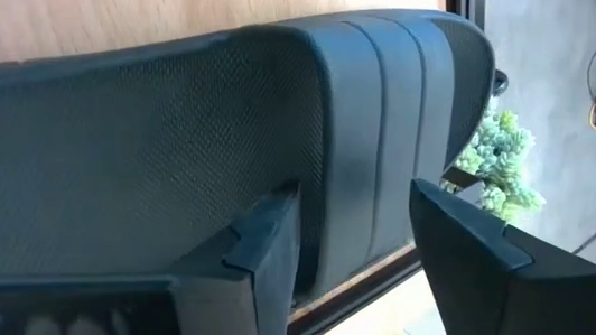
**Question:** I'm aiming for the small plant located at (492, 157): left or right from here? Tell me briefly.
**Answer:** Going by the photo, right.

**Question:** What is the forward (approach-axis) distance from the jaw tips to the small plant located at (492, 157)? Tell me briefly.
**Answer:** About 17.7 cm along the axis.

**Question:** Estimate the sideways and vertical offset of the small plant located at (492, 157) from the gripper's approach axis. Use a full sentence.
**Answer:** The gripper should go 12.1 cm to the right and 6.9 cm down.

